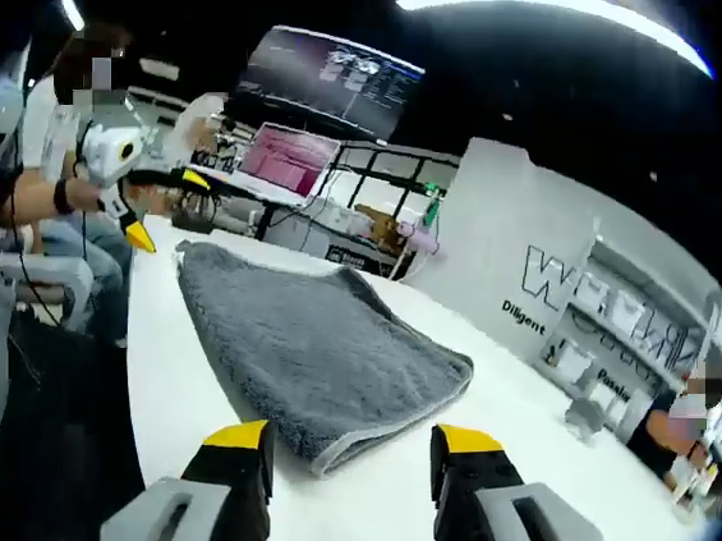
which farther the spot at column 312, row 510 vs the spot at column 369, row 134 ... the spot at column 369, row 134
which farther the spot at column 262, row 79 vs the spot at column 506, row 218 ... the spot at column 506, row 218
which farther the spot at column 159, row 235 vs the spot at column 460, row 322 ... the spot at column 460, row 322
camera-to-spot at column 580, row 251 distance ... 201.0 cm
